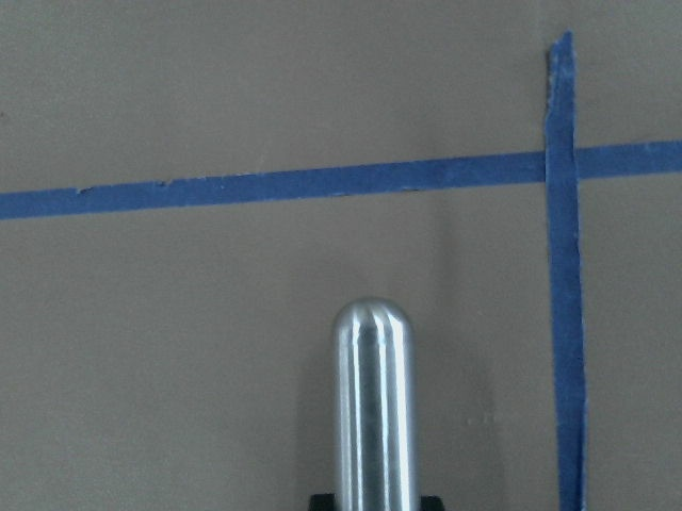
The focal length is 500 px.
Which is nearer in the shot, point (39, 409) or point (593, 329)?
point (593, 329)

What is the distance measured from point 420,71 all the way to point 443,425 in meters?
0.119

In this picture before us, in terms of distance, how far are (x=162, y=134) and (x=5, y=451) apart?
0.453 ft

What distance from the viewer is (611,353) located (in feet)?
0.523

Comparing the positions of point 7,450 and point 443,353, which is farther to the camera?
point 7,450

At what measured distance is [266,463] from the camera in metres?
0.177

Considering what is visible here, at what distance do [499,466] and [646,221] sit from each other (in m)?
0.093

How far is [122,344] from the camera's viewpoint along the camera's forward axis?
0.183 metres

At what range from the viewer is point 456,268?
0.165 meters

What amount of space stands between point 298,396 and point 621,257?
11.6 centimetres

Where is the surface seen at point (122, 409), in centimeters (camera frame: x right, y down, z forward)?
(-8.2, 5.6, 18.4)

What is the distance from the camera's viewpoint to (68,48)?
18.0 centimetres

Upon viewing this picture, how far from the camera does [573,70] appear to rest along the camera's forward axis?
157mm

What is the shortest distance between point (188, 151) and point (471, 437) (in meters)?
0.139

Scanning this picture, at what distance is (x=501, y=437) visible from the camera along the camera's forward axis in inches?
6.51

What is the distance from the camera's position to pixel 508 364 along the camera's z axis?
0.164 meters

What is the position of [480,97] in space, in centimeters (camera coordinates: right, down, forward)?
(4.5, -5.3, 16.1)

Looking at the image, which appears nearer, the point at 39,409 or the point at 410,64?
the point at 410,64

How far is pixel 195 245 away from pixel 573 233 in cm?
12.8

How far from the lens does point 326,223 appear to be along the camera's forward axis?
17.0 cm

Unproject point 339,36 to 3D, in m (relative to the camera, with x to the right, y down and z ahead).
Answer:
(-0.001, -0.075, 0.167)
